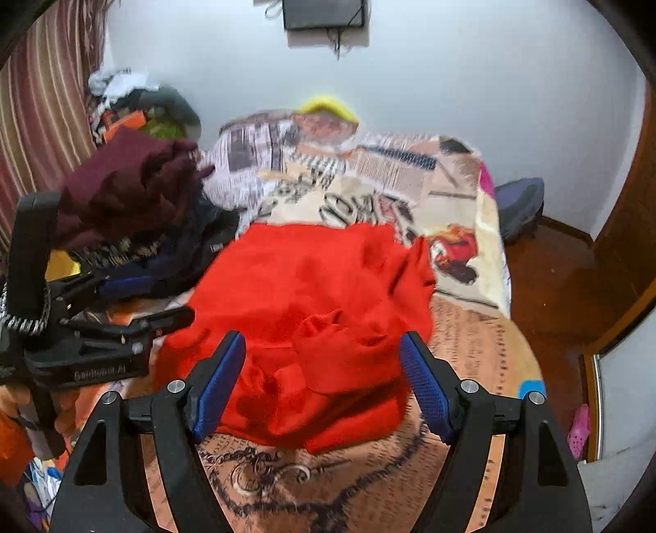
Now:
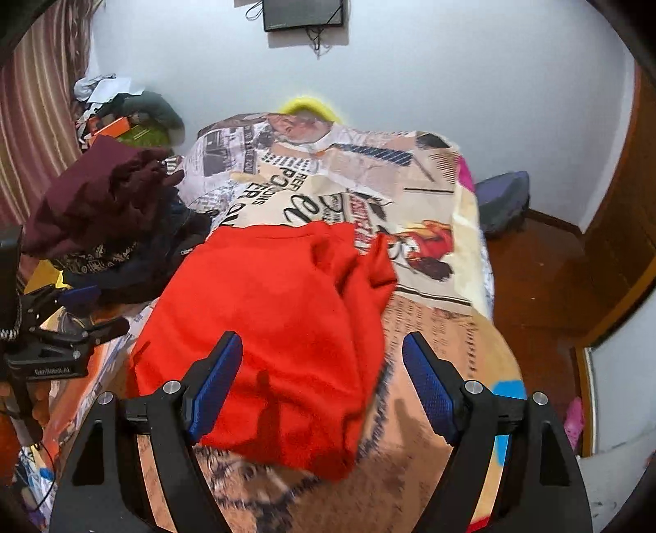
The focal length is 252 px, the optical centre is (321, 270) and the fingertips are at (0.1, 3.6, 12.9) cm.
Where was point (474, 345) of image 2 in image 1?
[504, 346]
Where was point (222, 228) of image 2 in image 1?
[257, 225]
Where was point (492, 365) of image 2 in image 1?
[520, 366]
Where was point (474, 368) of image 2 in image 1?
[505, 367]
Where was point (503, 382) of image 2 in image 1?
[527, 383]
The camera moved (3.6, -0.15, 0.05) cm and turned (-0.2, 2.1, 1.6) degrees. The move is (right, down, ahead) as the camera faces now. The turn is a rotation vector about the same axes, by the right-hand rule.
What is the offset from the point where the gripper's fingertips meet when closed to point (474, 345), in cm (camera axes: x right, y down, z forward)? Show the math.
Match in image 1: (504, 346)
Lens distortion: too large to triangulate
Depth by eye ~ 22.6 cm
Right of the camera ~ 16.6 cm
Down from the camera ~ 8.1 cm
From the fingertips = (right, down, depth) - fingertips = (16.6, 8.1, 22.6) - (0.1, 3.6, 12.9) = (16.5, 4.5, 9.7) cm
Between the fingers? no
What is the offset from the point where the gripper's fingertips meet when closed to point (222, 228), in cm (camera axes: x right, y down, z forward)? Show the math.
Match in image 1: (257, 225)
Lens distortion: too large to triangulate
Depth by eye ~ 30.1 cm
Right of the camera ~ -12.6 cm
Down from the camera ~ -5.3 cm
From the fingertips = (right, down, depth) - fingertips = (-12.6, -5.3, 30.1) - (0.1, 3.6, 12.9) = (-12.7, -8.9, 17.2) cm
Between the fingers? no
